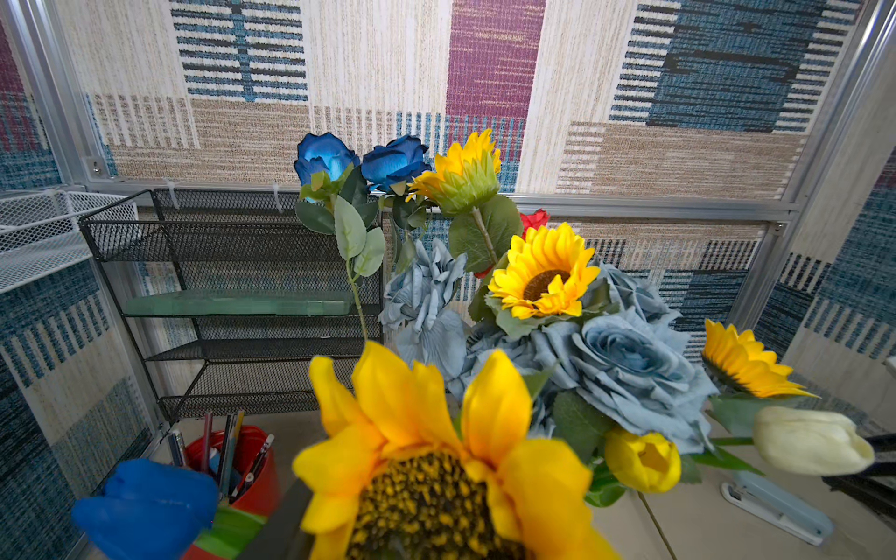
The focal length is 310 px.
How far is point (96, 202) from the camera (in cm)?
40.4
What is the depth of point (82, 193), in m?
0.398
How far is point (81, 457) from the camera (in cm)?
45.5
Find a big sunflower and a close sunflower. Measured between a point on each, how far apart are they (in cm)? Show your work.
Big sunflower: at (415, 491), depth ≈ 6.6 cm
Close sunflower: at (462, 183), depth ≈ 23.3 cm
Offset across the image ≈ 10.8 cm
Depth offset = 23.3 - 6.6 = 16.7 cm
Straight-line distance = sqrt(offset across the image^2 + depth offset^2) = sqrt(10.8^2 + 16.7^2) = 19.9 cm
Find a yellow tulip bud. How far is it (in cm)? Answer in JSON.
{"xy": [642, 459], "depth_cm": 15.9}
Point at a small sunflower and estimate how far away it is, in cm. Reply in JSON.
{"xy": [549, 296], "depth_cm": 18.1}
